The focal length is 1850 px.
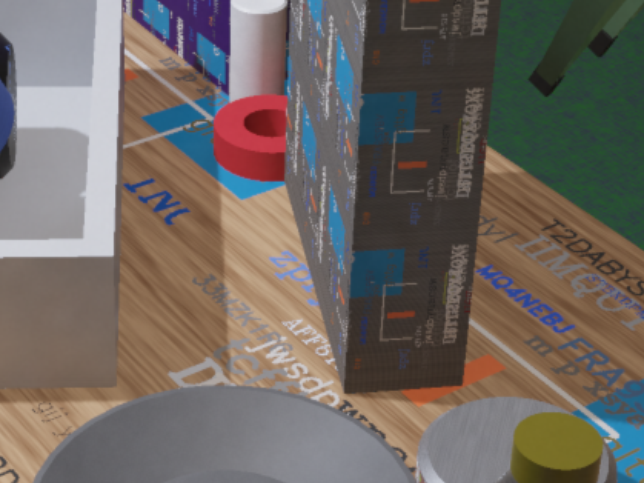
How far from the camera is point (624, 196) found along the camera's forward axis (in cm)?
229.4

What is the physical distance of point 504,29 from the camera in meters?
2.654

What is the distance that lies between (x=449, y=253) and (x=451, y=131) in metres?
0.064

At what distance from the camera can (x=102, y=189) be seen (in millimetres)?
881

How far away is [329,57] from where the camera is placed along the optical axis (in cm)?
86.0

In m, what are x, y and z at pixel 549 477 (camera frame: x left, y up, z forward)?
(-0.075, -0.078, 0.619)

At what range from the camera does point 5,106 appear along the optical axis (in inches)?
36.50

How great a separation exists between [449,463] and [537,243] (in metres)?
0.233

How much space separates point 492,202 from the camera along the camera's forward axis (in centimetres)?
102.5

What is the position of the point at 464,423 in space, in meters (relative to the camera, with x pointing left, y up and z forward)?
(-0.062, -0.079, 0.810)

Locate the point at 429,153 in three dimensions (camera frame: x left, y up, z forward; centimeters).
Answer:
(-4.7, 3.9, 81.1)

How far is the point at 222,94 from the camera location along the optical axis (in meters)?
1.114

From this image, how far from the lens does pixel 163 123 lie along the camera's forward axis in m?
1.083

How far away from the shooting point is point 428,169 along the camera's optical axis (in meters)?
0.815
